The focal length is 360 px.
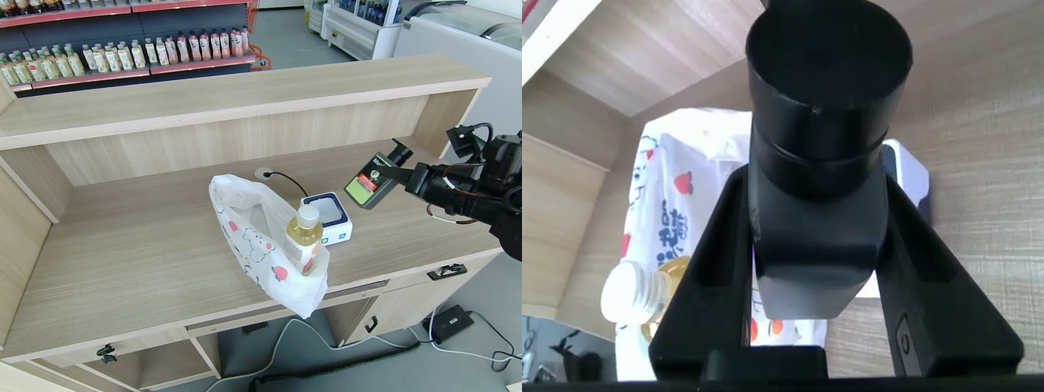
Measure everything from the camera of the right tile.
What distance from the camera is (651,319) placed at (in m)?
0.229

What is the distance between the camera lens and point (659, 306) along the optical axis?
23.1 cm

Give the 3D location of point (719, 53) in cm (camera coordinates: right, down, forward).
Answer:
(-11.3, -24.9, 61.1)

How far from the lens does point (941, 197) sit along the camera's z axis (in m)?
0.302

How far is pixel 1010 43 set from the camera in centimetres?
31.5

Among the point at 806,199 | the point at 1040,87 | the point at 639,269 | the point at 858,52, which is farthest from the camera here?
the point at 1040,87

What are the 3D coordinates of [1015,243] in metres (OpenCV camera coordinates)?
(0.166, 0.034, 0.254)

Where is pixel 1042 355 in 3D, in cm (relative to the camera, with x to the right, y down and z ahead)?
(16.3, 10.0, 22.3)

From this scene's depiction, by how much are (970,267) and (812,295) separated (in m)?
0.200

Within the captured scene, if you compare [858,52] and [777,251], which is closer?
[858,52]

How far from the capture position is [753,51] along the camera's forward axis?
67mm

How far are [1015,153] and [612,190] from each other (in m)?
0.736

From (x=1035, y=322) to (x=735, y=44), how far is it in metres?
0.545

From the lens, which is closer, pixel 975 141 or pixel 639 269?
pixel 639 269

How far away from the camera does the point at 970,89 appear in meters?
0.321

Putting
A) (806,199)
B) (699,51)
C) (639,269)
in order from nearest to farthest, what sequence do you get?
(806,199), (639,269), (699,51)

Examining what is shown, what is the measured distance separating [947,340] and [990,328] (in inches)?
0.41

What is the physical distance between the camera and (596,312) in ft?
1.956

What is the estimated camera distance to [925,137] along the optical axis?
0.333 metres

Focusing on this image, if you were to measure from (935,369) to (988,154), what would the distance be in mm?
269

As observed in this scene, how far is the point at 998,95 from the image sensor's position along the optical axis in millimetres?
304

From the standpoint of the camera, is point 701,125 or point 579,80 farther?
point 579,80
